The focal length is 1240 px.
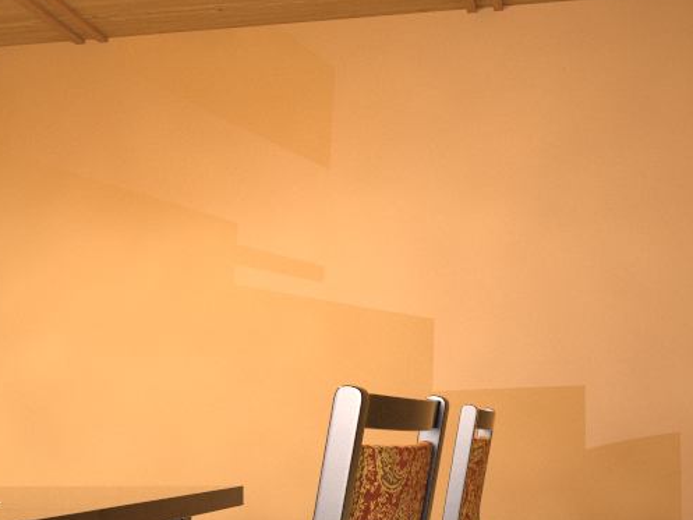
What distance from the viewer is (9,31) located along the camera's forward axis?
244 inches

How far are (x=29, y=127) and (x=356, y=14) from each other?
1770 millimetres

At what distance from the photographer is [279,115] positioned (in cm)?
609

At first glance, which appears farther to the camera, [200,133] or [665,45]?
[200,133]

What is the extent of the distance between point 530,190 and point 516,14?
85cm

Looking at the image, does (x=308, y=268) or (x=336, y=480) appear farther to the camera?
(x=308, y=268)

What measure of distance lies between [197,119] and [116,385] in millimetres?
1379

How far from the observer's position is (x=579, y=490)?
5.58m

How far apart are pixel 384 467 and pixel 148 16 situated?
192 inches

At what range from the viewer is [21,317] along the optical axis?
20.4ft

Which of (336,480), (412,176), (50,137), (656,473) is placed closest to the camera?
(336,480)

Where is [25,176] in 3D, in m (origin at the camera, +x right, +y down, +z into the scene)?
(-1.64, -0.43, 6.32)

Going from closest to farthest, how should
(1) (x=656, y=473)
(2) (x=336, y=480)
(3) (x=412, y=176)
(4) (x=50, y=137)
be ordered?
(2) (x=336, y=480)
(1) (x=656, y=473)
(3) (x=412, y=176)
(4) (x=50, y=137)

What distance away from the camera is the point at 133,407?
19.8 ft

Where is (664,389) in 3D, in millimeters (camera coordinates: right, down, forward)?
(1432, 585, 5562)

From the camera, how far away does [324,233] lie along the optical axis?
19.6ft

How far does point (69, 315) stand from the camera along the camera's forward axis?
20.2ft

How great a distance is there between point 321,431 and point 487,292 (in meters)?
1.02

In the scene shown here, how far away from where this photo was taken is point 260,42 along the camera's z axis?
6163 millimetres

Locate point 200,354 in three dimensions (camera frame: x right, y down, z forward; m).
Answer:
(-0.71, 0.46, 6.01)

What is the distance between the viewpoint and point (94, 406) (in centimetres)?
608

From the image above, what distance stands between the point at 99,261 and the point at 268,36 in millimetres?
1395
